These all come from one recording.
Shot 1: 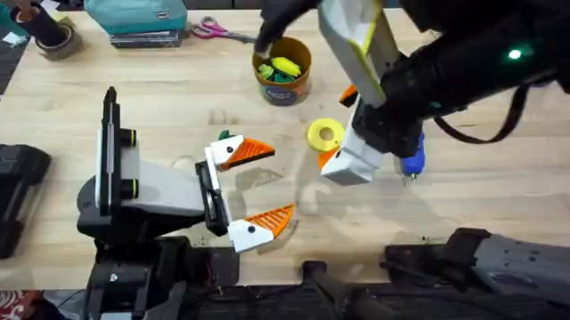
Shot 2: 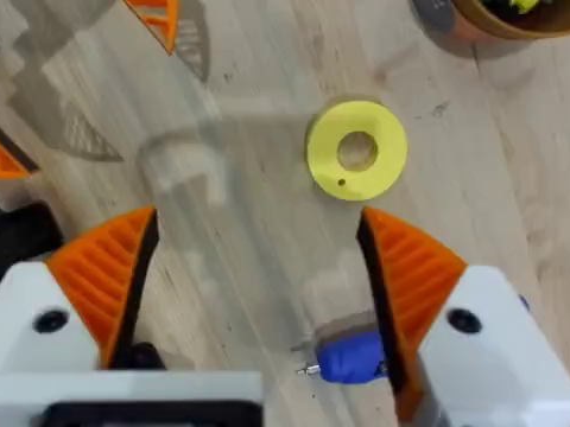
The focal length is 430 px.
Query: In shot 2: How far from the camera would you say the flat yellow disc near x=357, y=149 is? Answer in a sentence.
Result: The z-distance from the camera to the flat yellow disc near x=357, y=149 is 397 millimeters.
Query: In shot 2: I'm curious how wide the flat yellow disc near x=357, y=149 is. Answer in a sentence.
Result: To fit around the flat yellow disc near x=357, y=149, the fingers should spread 89 millimeters.
